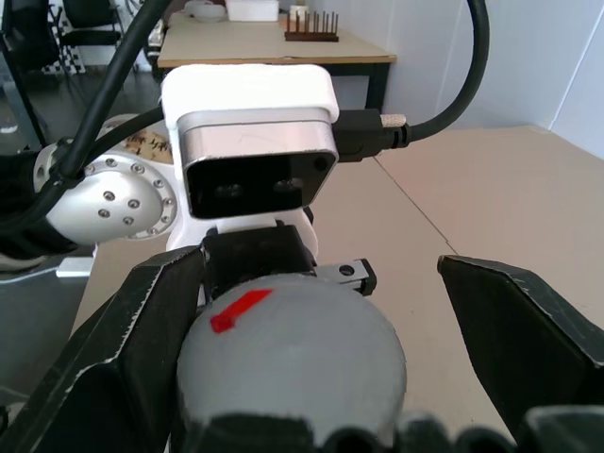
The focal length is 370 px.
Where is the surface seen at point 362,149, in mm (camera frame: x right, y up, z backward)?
(23, 27, -132)

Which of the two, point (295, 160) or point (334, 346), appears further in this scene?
point (295, 160)

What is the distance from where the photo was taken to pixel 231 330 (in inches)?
3.08

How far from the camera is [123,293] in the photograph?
0.067m

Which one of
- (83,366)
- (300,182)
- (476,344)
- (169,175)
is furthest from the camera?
(169,175)

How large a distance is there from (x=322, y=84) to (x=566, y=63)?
0.863m

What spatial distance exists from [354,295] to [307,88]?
57 millimetres

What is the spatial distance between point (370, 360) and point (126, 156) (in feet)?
0.503

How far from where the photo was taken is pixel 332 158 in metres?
0.105

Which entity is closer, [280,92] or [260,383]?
[260,383]

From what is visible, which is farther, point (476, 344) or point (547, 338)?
point (476, 344)

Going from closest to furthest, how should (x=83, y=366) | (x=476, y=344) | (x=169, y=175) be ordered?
1. (x=83, y=366)
2. (x=476, y=344)
3. (x=169, y=175)

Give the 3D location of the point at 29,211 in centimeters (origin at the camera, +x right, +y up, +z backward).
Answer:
(-12.1, 0.7, -16.7)

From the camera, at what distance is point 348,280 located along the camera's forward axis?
13.9 cm

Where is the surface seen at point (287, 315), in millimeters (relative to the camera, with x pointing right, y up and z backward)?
(-2, -19, -79)

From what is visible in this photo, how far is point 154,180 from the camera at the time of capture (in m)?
0.186

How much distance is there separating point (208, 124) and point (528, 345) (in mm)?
84

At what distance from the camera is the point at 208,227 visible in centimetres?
14.8

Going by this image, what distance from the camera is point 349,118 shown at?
0.124 m

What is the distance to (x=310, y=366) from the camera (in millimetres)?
69

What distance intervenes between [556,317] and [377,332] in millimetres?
33

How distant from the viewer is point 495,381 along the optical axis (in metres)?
0.078
